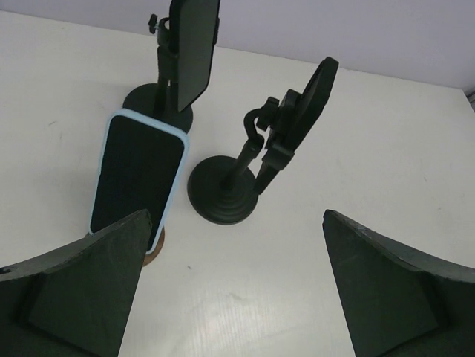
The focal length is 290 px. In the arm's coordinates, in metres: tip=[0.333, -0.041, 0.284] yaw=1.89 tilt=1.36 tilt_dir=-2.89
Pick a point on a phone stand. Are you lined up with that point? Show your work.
Phone stand: at (225, 190)
Spot straight below the gripper: (173, 285)
Gap right in the image ≈ 0.060 m
Gap up in the image ≈ 0.136 m
Image right, in the arm's axes = (cos(yaw), sin(yaw)) = (cos(1.89), sin(1.89)) = (-0.314, 0.949)
Image up, in the arm's axes = (-sin(yaw), cos(yaw)) = (-0.949, -0.314)
Move = gap right · image right + gap up · image up = 0.060 · (-0.314, 0.949) + 0.136 · (-0.949, -0.314) = (-0.148, 0.014) m
Target = tip + move = (0.333, -0.041) + (-0.148, 0.014) = (0.185, -0.027) m
Distance to move = √((-0.148)² + 0.014²) = 0.149 m
Lined up (within 0.02 m)? 0.149 ≥ 0.02, so no
